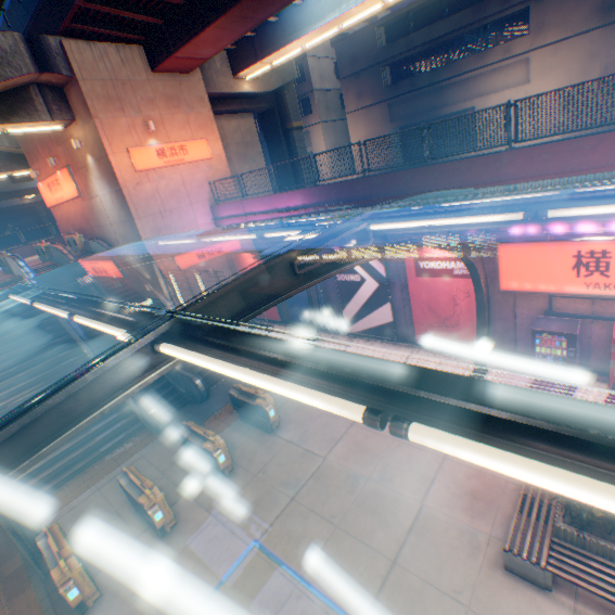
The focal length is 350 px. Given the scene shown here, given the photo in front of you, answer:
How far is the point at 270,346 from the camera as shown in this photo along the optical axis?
2.36 meters

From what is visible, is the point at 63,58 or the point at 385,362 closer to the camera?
the point at 385,362

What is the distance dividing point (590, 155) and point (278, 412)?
11602 mm

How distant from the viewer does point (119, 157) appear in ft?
52.7

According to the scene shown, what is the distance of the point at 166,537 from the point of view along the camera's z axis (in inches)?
369

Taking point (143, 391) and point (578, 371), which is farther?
point (143, 391)

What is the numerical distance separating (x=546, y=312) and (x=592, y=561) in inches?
267

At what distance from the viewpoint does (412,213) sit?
5.02 m

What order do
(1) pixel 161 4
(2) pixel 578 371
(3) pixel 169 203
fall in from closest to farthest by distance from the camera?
(2) pixel 578 371, (1) pixel 161 4, (3) pixel 169 203

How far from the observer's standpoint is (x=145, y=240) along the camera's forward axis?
9.85 meters

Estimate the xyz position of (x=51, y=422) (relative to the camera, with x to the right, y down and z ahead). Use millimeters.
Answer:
(-1888, 844, 2624)

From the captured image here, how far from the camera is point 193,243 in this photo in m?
9.39

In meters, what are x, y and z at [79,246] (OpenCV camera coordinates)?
(-14.22, -3.82, 21.77)

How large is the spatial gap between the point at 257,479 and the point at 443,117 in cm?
3253

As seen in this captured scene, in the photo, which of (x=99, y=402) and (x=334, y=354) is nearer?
(x=334, y=354)

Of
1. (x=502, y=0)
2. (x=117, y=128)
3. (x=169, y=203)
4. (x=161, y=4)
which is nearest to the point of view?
(x=161, y=4)

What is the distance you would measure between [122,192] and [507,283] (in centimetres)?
1686

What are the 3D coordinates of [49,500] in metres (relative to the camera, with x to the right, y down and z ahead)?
(-8.38, 6.25, 11.65)

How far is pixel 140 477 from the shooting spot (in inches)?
385

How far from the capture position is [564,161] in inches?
353

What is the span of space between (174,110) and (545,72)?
976 inches

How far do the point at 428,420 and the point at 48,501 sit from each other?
1452cm

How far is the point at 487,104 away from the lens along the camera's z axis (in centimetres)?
2612
